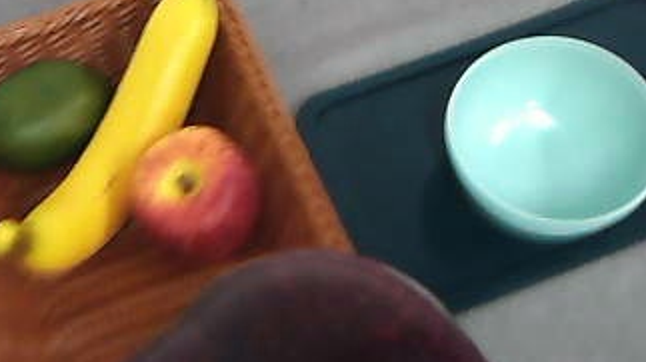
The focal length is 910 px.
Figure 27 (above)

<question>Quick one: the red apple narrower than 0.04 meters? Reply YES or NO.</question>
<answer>NO</answer>
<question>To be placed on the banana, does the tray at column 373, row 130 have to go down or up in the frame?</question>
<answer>down</answer>
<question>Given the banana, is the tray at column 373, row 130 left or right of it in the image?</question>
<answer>right</answer>
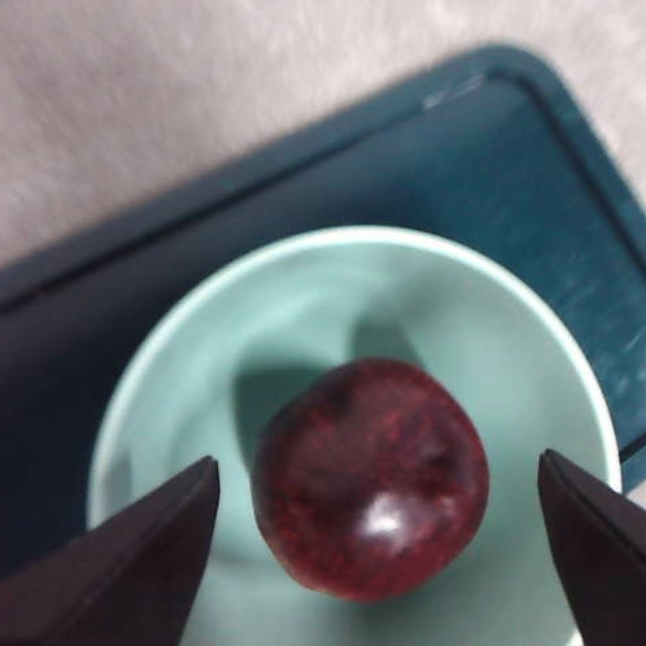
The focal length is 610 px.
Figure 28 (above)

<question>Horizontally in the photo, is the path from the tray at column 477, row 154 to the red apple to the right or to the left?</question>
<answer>left</answer>
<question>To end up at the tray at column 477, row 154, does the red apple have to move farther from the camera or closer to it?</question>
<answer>farther</answer>
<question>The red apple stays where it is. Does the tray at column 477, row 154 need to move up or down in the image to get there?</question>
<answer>down</answer>
